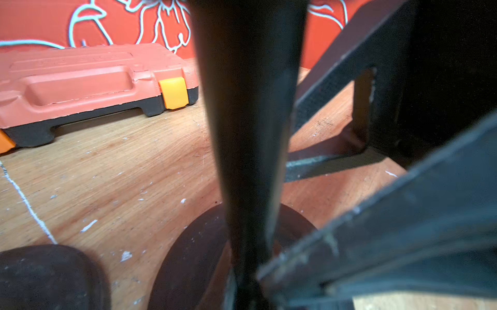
Getting the TCP in line with the orange tool case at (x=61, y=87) takes 22.6 centimeters to the left and 5.7 centimeters up.
The gripper's remaining advance to be level with the orange tool case is 15.3 centimeters.
